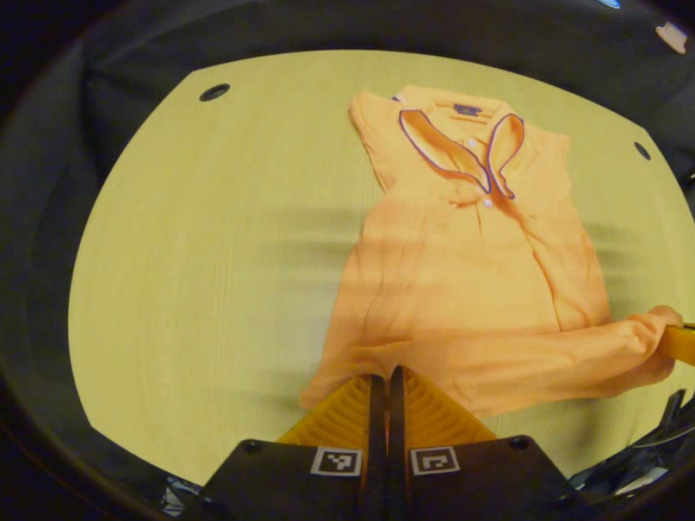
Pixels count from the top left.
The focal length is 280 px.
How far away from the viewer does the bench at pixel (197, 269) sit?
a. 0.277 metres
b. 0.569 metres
a. 0.277 metres
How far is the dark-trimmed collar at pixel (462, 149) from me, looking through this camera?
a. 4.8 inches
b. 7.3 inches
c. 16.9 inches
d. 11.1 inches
d. 11.1 inches
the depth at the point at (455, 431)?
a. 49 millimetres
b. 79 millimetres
b. 79 millimetres
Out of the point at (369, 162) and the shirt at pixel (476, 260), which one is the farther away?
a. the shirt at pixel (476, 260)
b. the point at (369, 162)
b. the point at (369, 162)
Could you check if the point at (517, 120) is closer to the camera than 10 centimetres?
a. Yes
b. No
b. No
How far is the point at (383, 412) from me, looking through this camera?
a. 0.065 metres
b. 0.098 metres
b. 0.098 metres
